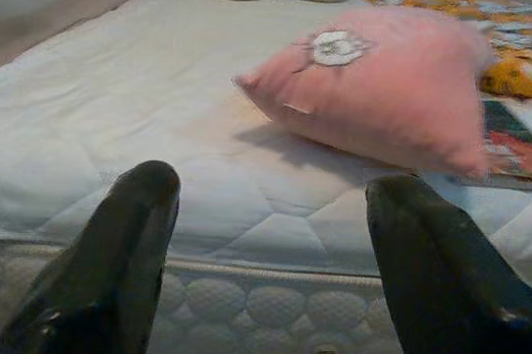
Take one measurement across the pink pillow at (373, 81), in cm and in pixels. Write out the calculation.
Physical span ≈ 23.0 cm
Endpoints: (262, 65), (478, 97)
Apparent span = √((478 − 262)² + (97 − 65)²) = 218 px
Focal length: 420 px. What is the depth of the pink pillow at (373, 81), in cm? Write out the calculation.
Distance from the camera = focal length × physical span ÷ apparent span = 420 × 23.0 ÷ 218 = 44.3 cm
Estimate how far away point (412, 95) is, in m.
0.405
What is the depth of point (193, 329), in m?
0.482
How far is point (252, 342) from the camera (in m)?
0.478
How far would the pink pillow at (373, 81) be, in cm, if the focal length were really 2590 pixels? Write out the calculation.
Distance from the camera = focal length × physical span ÷ apparent span = 2590 × 23.0 ÷ 218 = 273.3 cm
